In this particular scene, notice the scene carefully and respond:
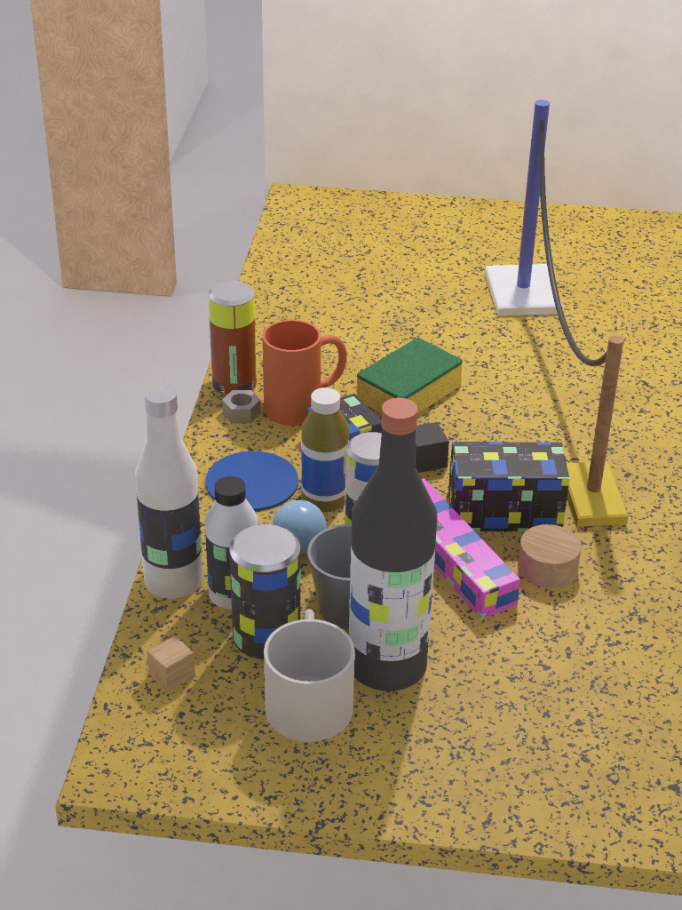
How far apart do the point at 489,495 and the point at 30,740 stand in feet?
3.76

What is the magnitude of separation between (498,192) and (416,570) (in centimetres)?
100.2

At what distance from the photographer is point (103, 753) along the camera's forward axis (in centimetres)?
135.0

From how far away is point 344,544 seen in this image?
149.8cm

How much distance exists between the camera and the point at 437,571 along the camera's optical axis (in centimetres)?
155.0

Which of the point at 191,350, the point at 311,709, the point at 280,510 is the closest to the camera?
the point at 311,709

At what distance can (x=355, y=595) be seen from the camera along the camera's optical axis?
136.7 centimetres

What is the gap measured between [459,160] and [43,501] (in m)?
1.16

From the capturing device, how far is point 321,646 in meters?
1.40

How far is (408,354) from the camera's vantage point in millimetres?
1799

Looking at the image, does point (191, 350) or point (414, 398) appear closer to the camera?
point (414, 398)

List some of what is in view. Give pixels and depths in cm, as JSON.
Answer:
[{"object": "bottle", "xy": [324, 451], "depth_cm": 157.3}, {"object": "sponge", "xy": [410, 376], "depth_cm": 176.2}]

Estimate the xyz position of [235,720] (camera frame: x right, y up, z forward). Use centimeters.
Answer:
(-9.7, -24.4, 138.3)

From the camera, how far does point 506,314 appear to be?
6.363ft

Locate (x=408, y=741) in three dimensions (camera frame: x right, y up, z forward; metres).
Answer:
(0.061, -0.261, 1.366)

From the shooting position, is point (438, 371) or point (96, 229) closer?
point (438, 371)

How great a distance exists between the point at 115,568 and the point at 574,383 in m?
1.19

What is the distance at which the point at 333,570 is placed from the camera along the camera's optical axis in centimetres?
150.8
